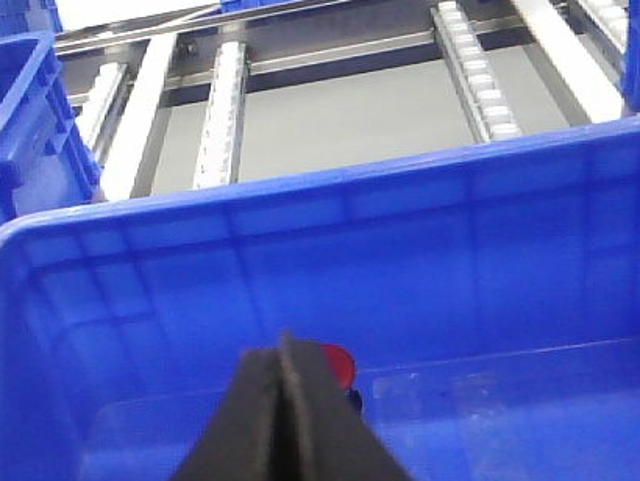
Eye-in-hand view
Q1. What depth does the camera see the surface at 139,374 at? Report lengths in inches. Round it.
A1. About 21 in

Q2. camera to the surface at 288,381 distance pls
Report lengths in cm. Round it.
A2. About 10 cm

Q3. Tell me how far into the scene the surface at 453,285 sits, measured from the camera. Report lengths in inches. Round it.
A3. About 19 in

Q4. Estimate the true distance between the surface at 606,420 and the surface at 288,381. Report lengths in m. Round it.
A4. About 0.43 m

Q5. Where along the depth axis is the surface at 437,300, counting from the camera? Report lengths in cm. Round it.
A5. About 49 cm

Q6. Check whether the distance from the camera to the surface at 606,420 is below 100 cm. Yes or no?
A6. Yes

